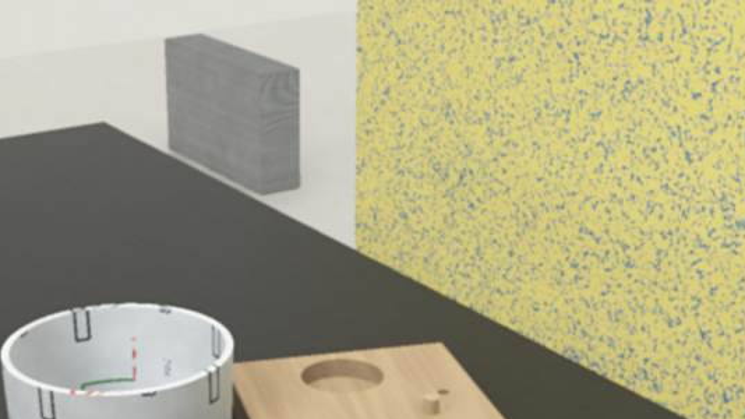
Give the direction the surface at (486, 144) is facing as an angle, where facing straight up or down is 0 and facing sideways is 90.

Approximately 90°.

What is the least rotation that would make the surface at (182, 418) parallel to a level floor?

Approximately 88°.

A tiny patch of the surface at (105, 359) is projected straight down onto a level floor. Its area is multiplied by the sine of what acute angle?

Approximately 3°.

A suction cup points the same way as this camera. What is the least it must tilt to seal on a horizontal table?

Approximately 72°.

